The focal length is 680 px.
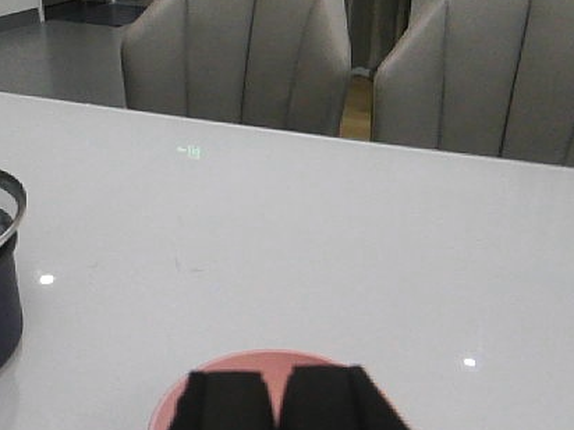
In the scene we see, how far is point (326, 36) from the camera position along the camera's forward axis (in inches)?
51.86

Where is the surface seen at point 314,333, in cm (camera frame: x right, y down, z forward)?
(2.1, 9.3, 53.4)

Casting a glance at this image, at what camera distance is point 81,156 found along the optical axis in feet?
2.764

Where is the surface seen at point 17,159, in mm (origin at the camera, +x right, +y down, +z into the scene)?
(-328, -68, 829)

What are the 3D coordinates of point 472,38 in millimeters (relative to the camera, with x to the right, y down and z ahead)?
(337, -321, 1276)

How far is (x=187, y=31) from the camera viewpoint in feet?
4.688

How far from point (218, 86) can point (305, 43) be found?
222mm

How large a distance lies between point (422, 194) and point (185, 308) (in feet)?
1.134

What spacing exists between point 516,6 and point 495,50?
0.087m

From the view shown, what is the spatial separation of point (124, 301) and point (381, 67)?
822 mm

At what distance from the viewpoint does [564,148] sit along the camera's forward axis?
1.247 meters

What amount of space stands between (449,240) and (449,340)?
17.2cm

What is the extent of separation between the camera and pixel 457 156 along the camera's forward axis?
2.944ft

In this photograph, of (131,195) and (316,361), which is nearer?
(316,361)

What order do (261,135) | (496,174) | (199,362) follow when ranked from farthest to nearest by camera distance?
1. (261,135)
2. (496,174)
3. (199,362)

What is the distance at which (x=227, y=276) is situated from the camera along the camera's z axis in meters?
0.605

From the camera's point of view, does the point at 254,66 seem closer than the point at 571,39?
No

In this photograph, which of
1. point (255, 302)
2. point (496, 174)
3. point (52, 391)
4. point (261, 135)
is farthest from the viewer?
point (261, 135)

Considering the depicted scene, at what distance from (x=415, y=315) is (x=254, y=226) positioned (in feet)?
0.669

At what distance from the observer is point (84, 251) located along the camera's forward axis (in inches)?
24.90

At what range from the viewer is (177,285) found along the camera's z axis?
586 millimetres

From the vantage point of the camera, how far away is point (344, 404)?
0.098 m

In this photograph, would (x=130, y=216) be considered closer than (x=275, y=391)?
No
